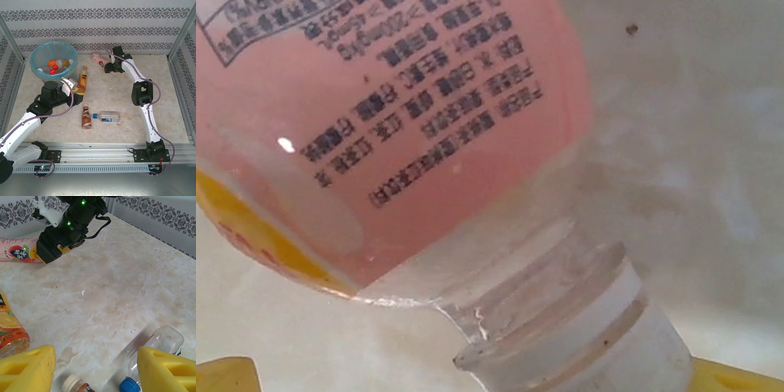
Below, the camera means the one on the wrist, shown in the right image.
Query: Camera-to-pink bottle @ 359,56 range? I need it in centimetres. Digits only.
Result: 6.0
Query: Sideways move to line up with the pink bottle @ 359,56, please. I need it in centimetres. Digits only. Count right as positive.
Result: -1.1
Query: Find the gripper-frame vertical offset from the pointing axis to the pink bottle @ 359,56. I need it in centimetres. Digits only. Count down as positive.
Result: -5.9
